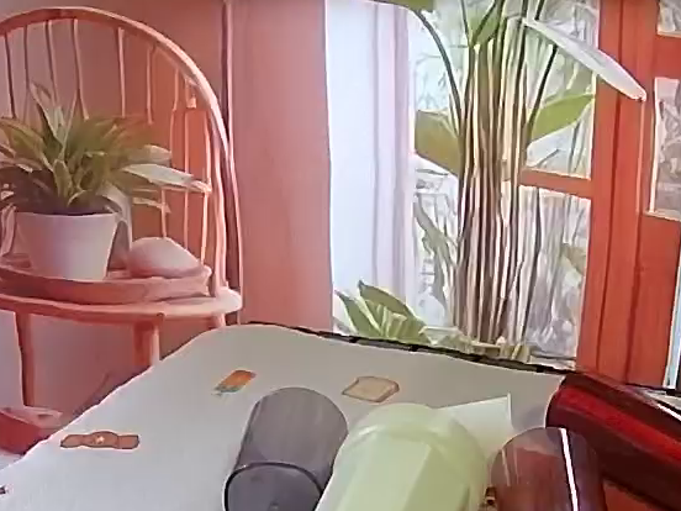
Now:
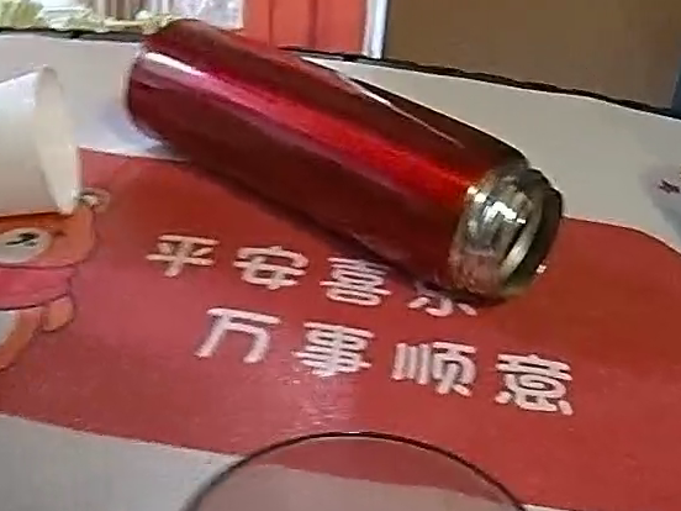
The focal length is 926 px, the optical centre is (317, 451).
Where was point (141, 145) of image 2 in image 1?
hidden
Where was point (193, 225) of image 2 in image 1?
hidden
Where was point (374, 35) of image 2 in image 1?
[672, 369]
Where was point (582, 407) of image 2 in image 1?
out of view
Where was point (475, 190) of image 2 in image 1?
out of view
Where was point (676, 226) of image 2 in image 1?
out of view
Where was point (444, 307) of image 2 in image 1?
out of view
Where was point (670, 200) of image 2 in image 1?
out of view
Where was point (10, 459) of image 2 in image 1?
out of view
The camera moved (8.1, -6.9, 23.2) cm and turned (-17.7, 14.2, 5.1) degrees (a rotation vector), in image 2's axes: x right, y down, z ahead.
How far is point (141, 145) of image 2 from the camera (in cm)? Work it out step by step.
Match in image 1: hidden, so can't triangulate
Depth by eye ≈ 42.9 cm
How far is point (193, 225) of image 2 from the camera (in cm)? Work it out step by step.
Match in image 1: hidden, so can't triangulate
Depth by eye ≈ 38.3 cm
